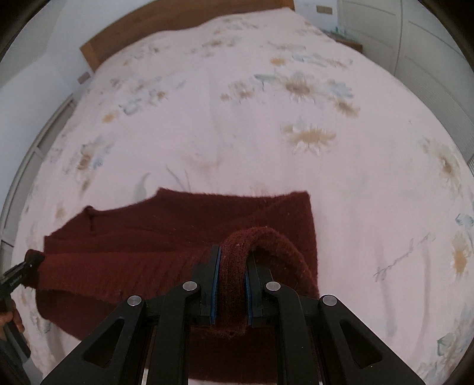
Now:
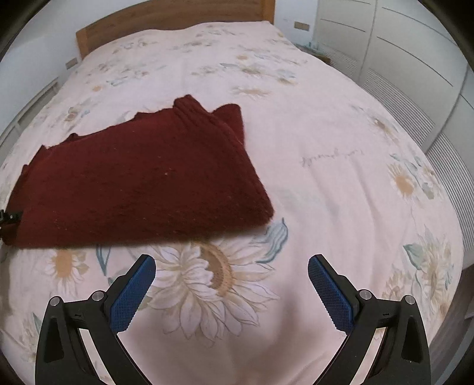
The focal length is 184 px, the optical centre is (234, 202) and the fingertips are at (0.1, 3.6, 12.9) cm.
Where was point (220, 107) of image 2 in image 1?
[282, 203]
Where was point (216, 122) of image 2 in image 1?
[286, 256]
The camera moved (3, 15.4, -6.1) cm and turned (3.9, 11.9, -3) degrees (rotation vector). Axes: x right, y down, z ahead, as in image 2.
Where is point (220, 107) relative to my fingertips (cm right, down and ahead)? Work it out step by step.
Match in image 1: (282, 203)
Lens distortion: too large to triangulate
Estimated depth ≈ 24.7 cm
Right of the camera ≈ -2.0 cm
Down from the camera ≈ -14.1 cm
From the fingertips = (right, down, depth) − fingertips = (-2.0, -14.1, 24.7) − (0.1, 3.6, 12.9) = (-2.1, -17.7, 11.8) cm
Between the fingers? no
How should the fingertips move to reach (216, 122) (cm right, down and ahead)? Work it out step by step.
Match in image 1: (286, 256)
Lens distortion: small
Without the rotation = (286, 256) rotated by (-3.9, -11.9, 3) degrees = (244, 269)
Parallax in y = 269 − 122 = 147 px
Pixels from centre = 269 − 202 = 67 px
Depth = (focal length × move down − pixels from centre × move ahead) ÷ parallax = (184 × 15.4 − 67 × (-6.1)) ÷ 147 = (2833.6 − (-408.7)) ÷ 147 = 3242.3 ÷ 147 = 22.1 cm
Right of the camera ≈ -2.3 cm
Down from the camera ≈ -10.4 cm
From the fingertips = (right, down, depth) − fingertips = (-2.3, -10.4, 22.1) − (0.1, 3.6, 12.9) = (-2.4, -14.0, 9.2) cm
Between the fingers? no
